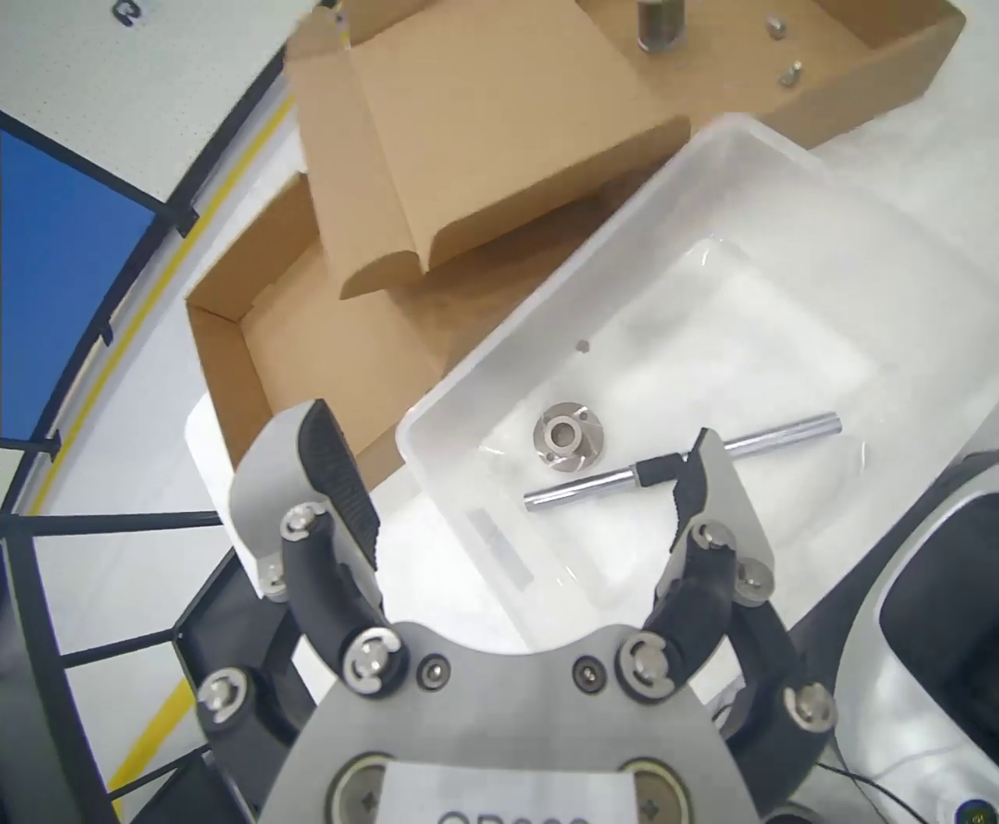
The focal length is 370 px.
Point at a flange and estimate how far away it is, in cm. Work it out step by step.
Location: (569, 442)
Opposite edges: (536, 451), (600, 422)
Span in pixels = sqrt((600 - 536)**2 + (451 - 422)**2) = 70 px
Physical span ~ 5.6 cm
Distance = focal length * physical span / span in pixels = 370 * 5.6 / 70 = 29.6 cm
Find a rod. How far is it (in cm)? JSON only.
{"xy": [587, 486], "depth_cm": 29.0}
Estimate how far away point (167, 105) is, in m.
1.353
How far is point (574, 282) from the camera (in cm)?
25.7
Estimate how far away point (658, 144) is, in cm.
23.1
